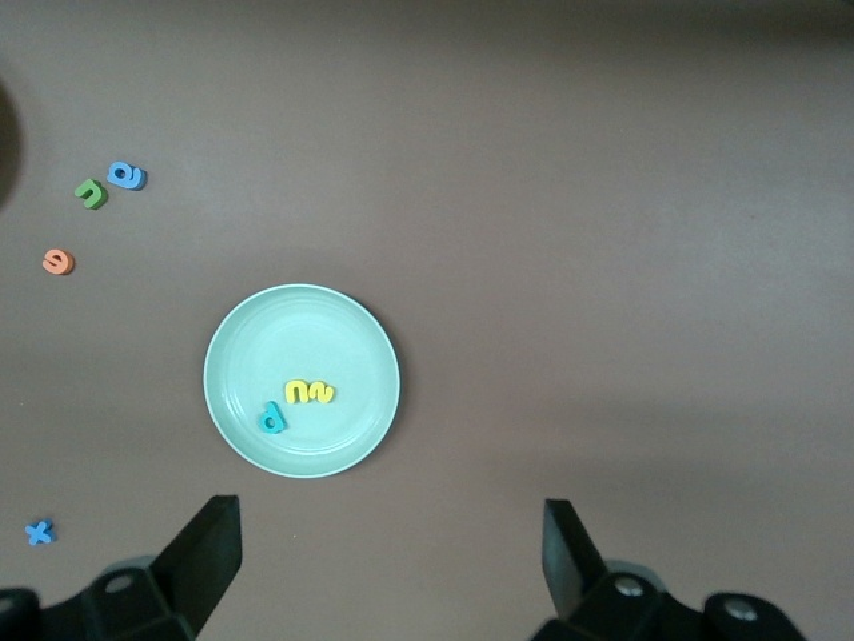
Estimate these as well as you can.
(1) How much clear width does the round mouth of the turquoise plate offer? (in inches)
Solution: 7.4
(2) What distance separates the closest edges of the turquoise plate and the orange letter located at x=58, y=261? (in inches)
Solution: 6.6
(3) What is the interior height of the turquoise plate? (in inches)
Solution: 0.8
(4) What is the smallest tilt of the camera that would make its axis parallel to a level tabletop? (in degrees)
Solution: 85
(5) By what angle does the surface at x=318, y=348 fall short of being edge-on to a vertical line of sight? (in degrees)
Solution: 89
